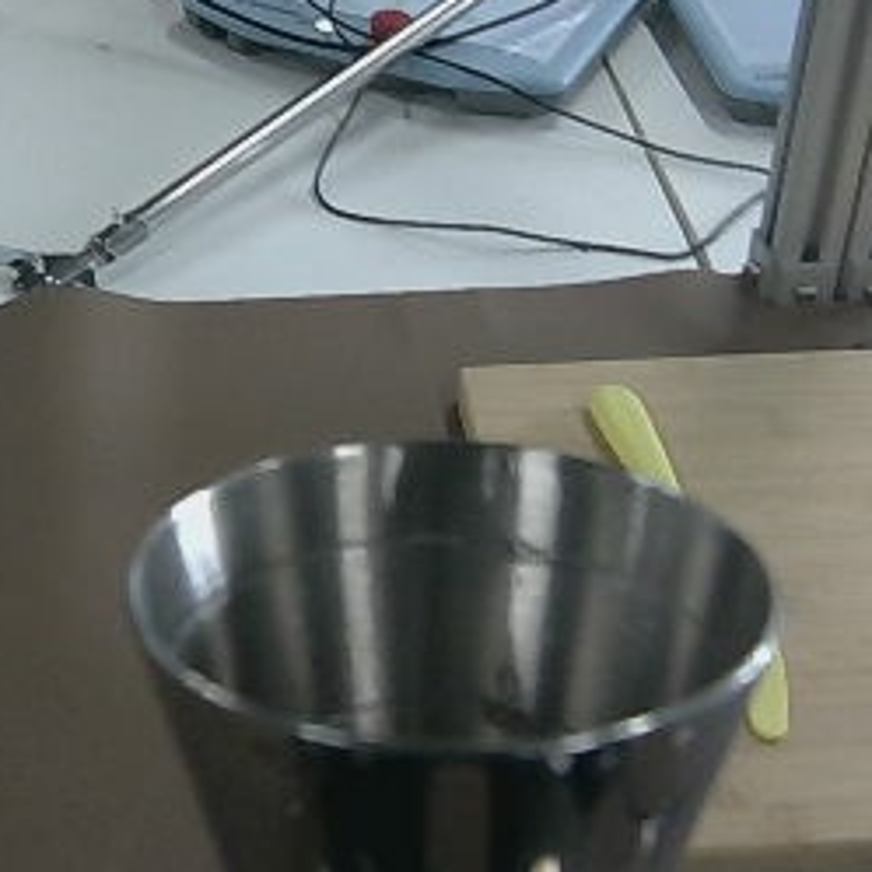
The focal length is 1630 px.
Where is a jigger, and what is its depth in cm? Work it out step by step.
Location: (488, 845)
Endpoints: (190, 770), (716, 770)
Apparent size = 716 - 190 = 526 px
True size ≈ 6.8 cm
Depth = focal length × true size / apparent size = 1630 × 6.8 / 526 = 21.1 cm
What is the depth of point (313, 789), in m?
0.201
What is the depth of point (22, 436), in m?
0.671
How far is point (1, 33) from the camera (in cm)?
120.0
